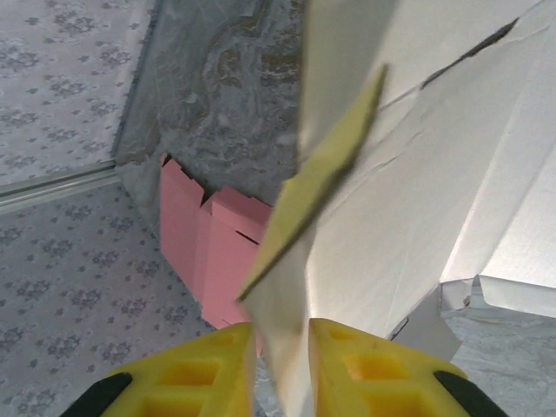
* **closest between point [40, 23] and point [164, 103]:** Point [40, 23]
* **point [326, 349] vs point [119, 36] farther:** Point [119, 36]
* **point [199, 287] range from camera:** 58.2cm
* **point [138, 29] range from camera:** 50.2cm
* **depth reading for point [50, 362]:** 56.4cm
* **range point [50, 362] to point [138, 29]:** 55.7cm
